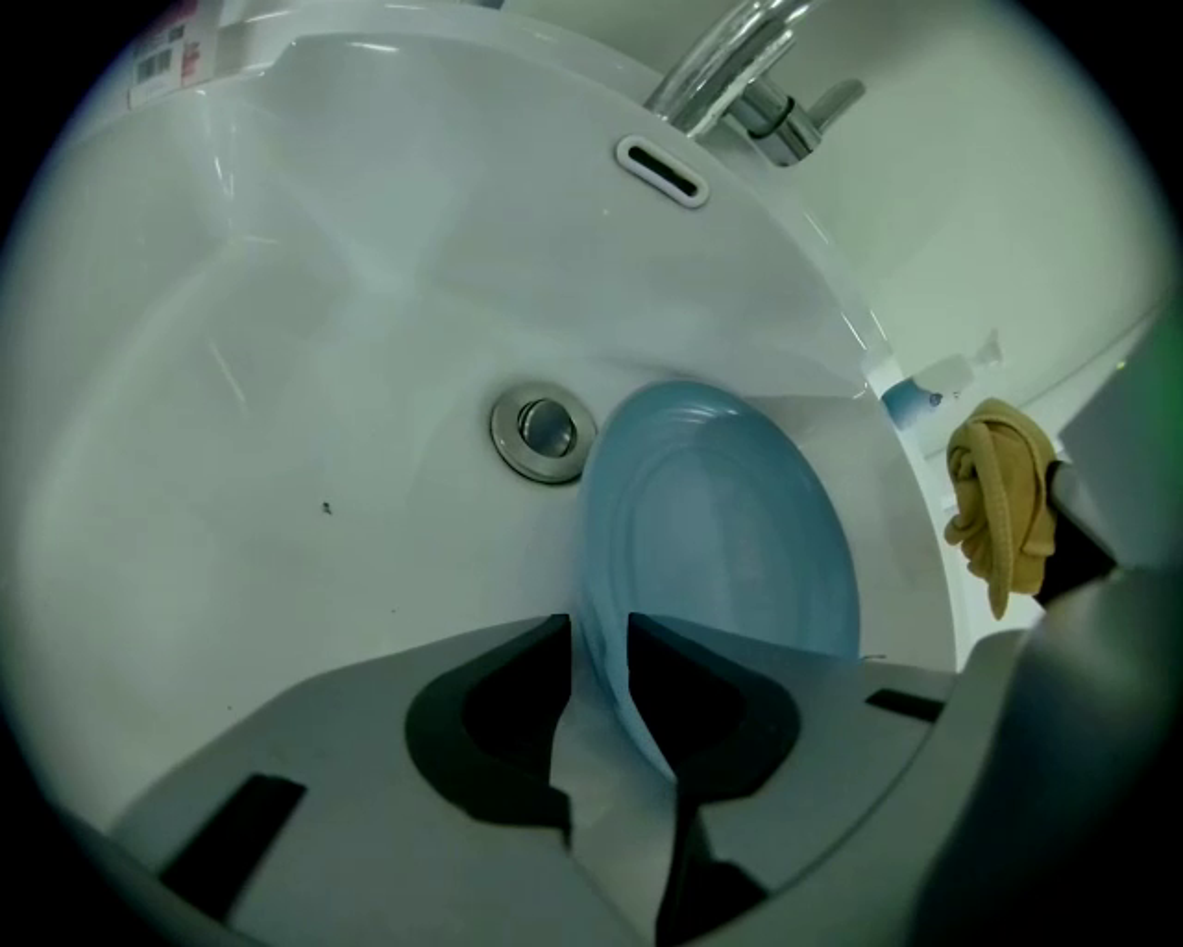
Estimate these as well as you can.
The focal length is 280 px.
the drain at pixel (544, 431) breadth	5.4 cm
the drain at pixel (544, 431) camera depth	14.6 cm
